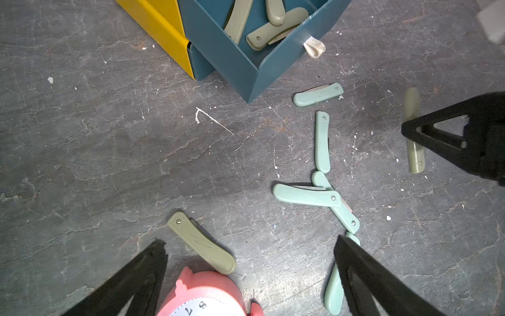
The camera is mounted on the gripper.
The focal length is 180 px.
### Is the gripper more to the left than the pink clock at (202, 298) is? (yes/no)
no

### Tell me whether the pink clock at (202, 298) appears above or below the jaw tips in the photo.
below

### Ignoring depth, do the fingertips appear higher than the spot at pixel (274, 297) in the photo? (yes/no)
yes

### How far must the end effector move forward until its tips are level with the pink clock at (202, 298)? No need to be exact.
4cm

